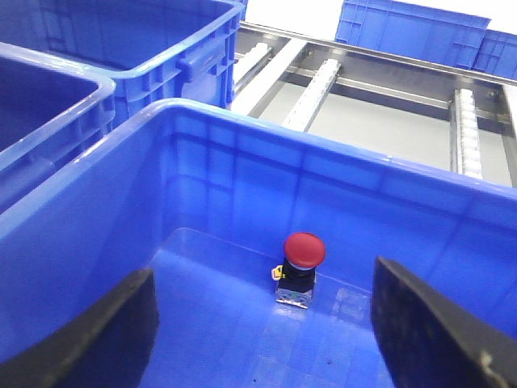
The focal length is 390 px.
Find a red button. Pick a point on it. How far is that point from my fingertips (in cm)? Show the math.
Where the fingertips would meet: pixel (263, 293), depth ~ 11.7 cm
Red button: pixel (304, 248), depth ~ 34.8 cm
Ahead = object depth - fingertip depth = 34.8 - 11.7 = 23.1 cm
Right of the fingertips ~ 3.7 cm
Down from the fingertips ~ 2.4 cm
Total distance = sqrt(ahead**2 + right**2 + down**2) = sqrt(23.1**2 + 3.7**2 + 2.4**2) = 23.5 cm
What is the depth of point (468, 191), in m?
0.303
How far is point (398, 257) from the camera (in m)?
0.365
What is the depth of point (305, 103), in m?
0.745
